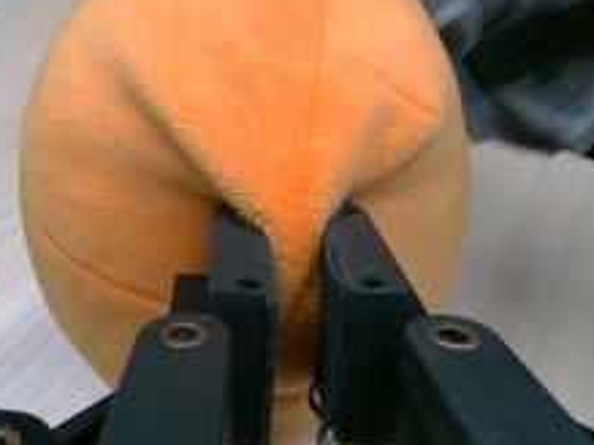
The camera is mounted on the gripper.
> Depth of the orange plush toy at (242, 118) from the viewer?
9.4 cm
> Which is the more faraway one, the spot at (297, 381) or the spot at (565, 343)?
The spot at (565, 343)
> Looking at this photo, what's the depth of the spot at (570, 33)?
22.9 cm
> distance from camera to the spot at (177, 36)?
9.4 cm
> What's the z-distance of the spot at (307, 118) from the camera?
9.9 cm
